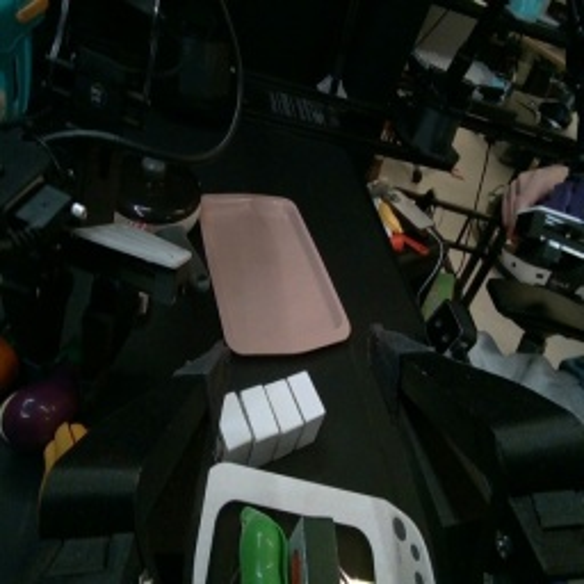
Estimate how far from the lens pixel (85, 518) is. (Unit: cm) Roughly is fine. ~7 cm.
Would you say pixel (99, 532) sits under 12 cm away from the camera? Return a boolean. True
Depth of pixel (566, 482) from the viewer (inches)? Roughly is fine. ~3 in.
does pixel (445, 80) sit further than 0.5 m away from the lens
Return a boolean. True
